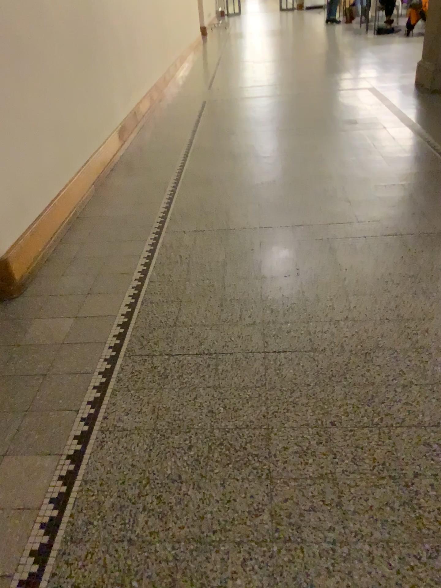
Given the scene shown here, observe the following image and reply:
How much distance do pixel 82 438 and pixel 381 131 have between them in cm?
391

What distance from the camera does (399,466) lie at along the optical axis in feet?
4.87

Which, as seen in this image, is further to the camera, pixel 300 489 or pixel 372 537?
pixel 300 489

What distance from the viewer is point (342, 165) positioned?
12.4ft

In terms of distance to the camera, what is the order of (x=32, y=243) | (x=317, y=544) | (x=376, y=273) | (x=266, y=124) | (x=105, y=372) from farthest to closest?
(x=266, y=124) > (x=32, y=243) > (x=376, y=273) > (x=105, y=372) > (x=317, y=544)

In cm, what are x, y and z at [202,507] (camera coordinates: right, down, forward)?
(-5, 65, 142)

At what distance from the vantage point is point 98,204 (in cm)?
352

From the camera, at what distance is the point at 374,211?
3020mm

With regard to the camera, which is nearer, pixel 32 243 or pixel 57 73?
pixel 32 243

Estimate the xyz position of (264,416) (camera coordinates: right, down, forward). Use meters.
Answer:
(0.16, 0.45, 1.71)

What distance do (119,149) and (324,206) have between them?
2.30 metres

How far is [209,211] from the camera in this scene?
3.24m

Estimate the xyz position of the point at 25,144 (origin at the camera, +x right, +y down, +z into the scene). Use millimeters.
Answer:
(-1087, -800, 2717)

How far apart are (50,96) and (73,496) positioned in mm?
2527

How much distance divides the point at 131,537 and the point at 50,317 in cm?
125

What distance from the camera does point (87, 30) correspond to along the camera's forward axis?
12.9ft

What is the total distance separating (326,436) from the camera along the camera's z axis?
1604 mm

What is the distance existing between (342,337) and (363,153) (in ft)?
7.90

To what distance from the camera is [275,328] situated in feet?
6.95

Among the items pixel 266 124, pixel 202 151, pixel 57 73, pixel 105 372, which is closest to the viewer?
pixel 105 372

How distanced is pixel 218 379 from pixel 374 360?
0.61 m

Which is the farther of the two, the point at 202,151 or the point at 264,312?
the point at 202,151

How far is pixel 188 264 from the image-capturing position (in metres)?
2.67
